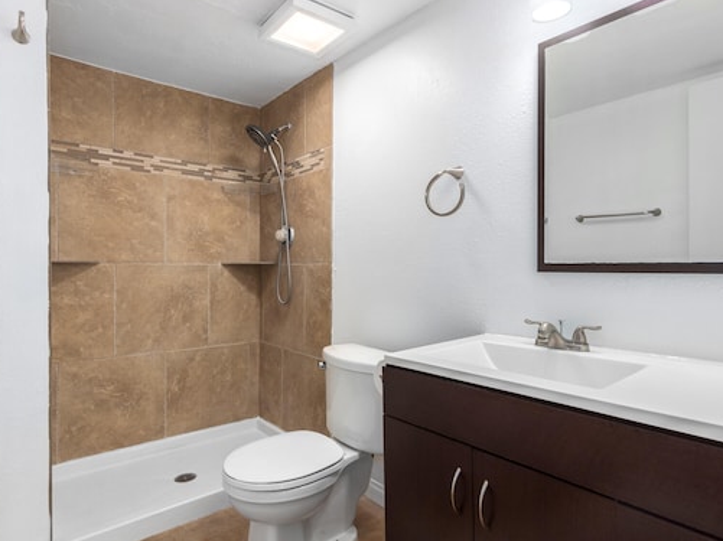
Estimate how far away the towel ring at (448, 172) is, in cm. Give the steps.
Opposite edges: (445, 168), (445, 217)
Actual span ≈ 18.9 cm
Span in the image = 217 − 168 = 49 px
Focal length ≈ 420 px
Distance = focal length × actual span / span in the image = 420 × 18.9 / 49 = 162.0 cm
